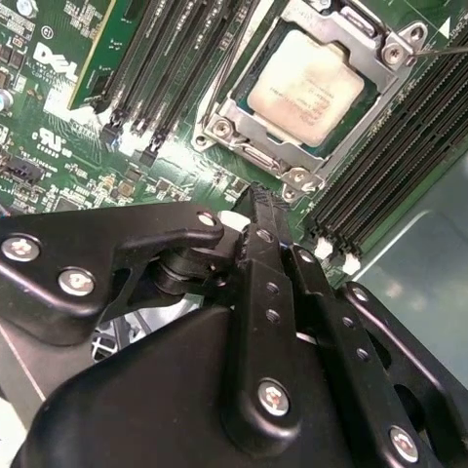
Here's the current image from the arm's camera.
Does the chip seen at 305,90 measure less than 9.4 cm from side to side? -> Yes.
